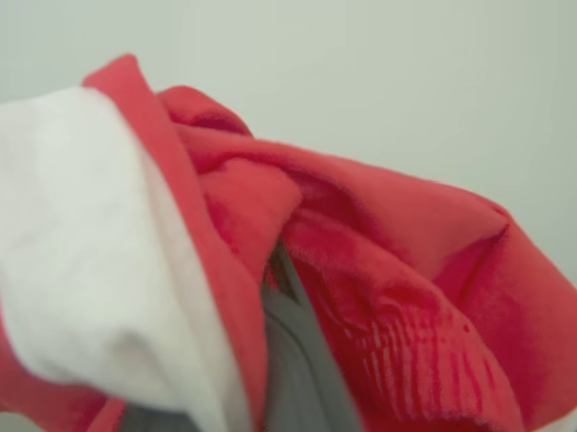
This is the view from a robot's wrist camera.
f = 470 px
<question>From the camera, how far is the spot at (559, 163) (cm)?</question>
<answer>Approximately 44.2 cm</answer>
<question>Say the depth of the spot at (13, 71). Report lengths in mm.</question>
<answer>Approximately 655 mm</answer>
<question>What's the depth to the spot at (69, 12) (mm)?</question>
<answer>Approximately 561 mm</answer>
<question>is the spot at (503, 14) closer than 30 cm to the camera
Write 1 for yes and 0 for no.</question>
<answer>0</answer>
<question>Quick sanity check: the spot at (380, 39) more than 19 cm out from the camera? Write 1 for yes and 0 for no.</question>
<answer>1</answer>
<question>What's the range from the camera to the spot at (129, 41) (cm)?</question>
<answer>Approximately 54.9 cm</answer>
